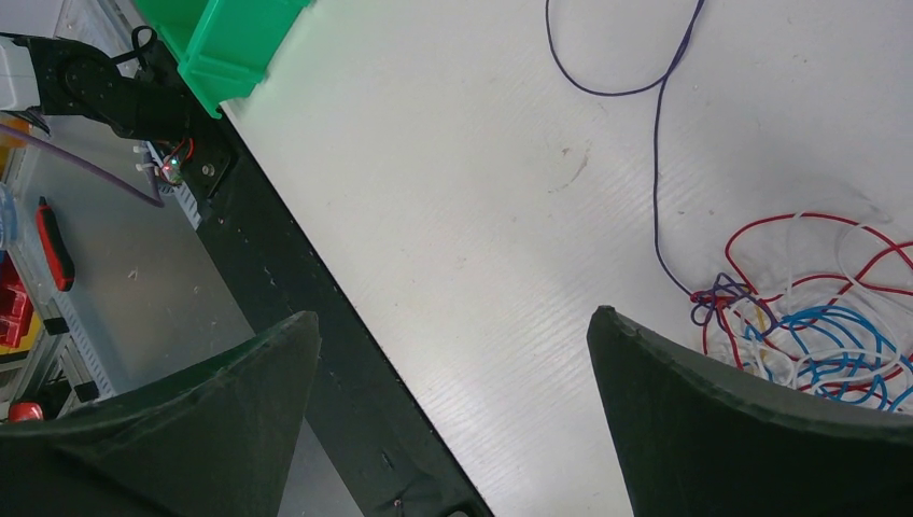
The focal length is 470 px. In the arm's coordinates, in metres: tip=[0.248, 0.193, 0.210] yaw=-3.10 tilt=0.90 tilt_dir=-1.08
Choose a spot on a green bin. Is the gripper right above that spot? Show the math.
Green bin: pixel (223, 35)
Spot straight below the gripper: (593, 263)
Gap right in the picture ≈ -0.299 m
Gap up in the picture ≈ 0.190 m
Picture right, in the arm's axes = (cos(yaw), sin(yaw)) = (cos(-3.10), sin(-3.10)) = (-0.999, -0.042)
Picture up, in the arm's axes = (-sin(yaw), cos(yaw)) = (0.042, -0.999)
Move = gap right * picture right + gap up * picture up = -0.299 * (-0.999, -0.042) + 0.190 * (0.042, -0.999) = (0.307, -0.177) m
Goal = tip + move = (0.248, 0.193) + (0.307, -0.177) = (0.555, 0.016) m
Distance to move = sqrt(0.307^2 + (-0.177)^2) = 0.354 m
Lined up (within 0.02 m)? 0.354 >= 0.02, so no
